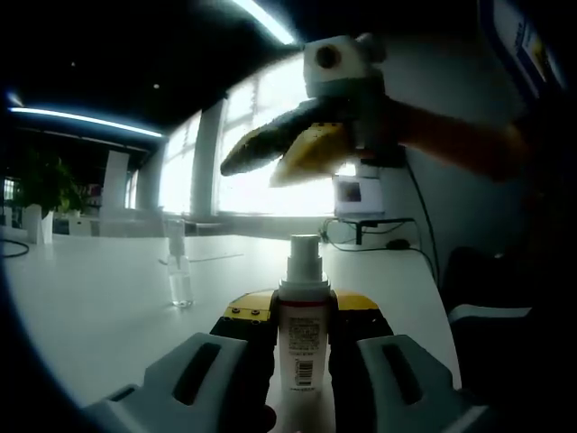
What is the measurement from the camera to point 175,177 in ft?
9.88

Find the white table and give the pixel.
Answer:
(99,307)

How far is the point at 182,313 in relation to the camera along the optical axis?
196 mm

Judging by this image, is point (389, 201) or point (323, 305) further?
point (389, 201)

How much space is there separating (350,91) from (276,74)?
90.46 inches

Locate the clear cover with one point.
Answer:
[179, 271]

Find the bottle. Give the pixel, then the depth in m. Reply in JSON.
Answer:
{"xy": [304, 343], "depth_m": 0.088}

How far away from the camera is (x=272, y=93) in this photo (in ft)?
6.16

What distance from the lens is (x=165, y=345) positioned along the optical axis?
0.395 feet

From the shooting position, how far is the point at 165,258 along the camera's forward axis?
0.49 m

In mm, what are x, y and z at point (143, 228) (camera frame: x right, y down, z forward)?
(-873, 116, 935)

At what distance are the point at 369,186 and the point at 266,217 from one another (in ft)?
3.30

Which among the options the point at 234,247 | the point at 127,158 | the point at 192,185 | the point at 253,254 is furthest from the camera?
the point at 127,158

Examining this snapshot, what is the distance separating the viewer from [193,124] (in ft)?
9.29

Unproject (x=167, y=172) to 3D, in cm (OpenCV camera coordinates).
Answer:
(-237.8, -73.8, 325.8)

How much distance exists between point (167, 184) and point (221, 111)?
1.85 m

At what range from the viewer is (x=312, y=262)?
0.10 m

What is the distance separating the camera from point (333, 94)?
15.3 centimetres

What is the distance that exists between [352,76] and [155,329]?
1.047 feet

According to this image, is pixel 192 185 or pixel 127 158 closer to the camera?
pixel 192 185
